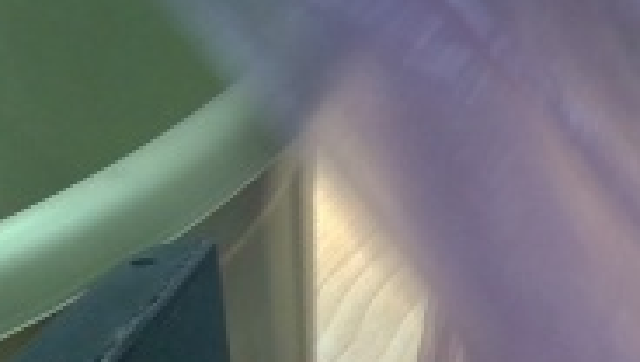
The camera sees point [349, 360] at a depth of 326 mm.
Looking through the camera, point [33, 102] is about 275 mm away.
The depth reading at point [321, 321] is 346 mm.
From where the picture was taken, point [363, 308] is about 350 mm away.
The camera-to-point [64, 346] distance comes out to 76 mm.
